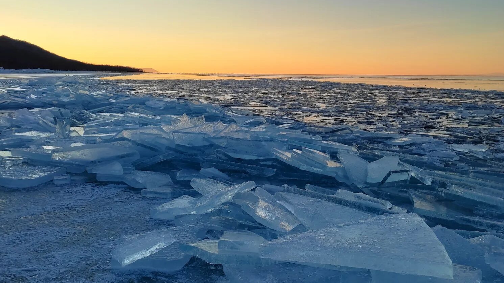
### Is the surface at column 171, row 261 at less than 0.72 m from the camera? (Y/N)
N

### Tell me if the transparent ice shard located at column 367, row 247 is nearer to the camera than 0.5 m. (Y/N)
N

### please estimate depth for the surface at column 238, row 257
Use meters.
From the lens, the surface at column 238, row 257 is about 1.39 m away.

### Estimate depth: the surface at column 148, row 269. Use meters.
The camera depth at the surface at column 148, row 269 is 1.46 m.

